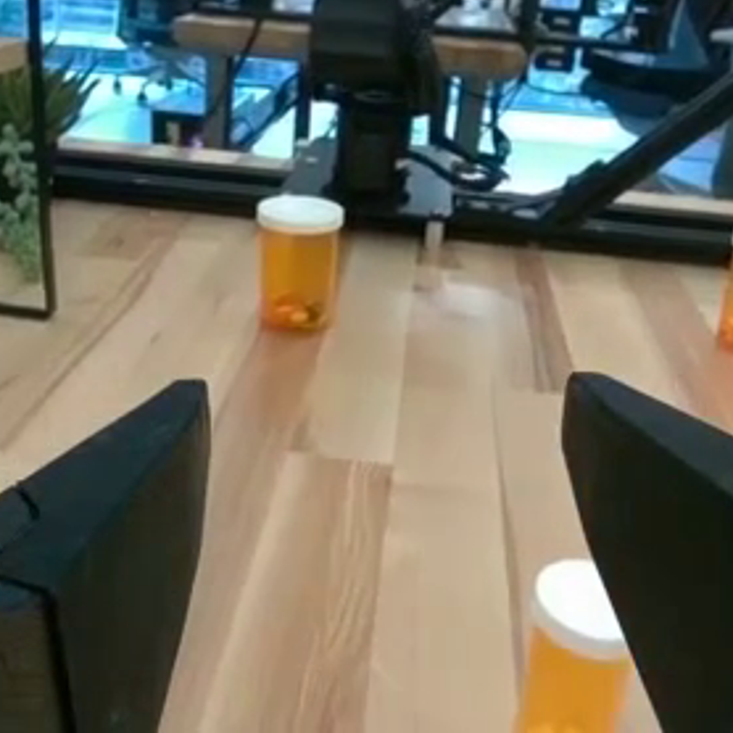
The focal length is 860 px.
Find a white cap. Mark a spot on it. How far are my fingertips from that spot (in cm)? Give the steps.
Where the fingertips would meet: pixel (385, 415), depth ≈ 11.0 cm
White cap: pixel (576, 623), depth ≈ 19.3 cm
Forward = object depth - fingertip depth = 19.3 - 11.0 = 8.3 cm
Right of the fingertips ≈ 5.1 cm
Down from the fingertips ≈ 6.2 cm
Total distance = √(forward² + right² + down²) = √(8.3² + 5.1² + 6.2²) = 11.5 cm
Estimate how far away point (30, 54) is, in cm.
40.9
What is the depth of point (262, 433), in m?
0.370
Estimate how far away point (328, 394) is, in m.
0.406
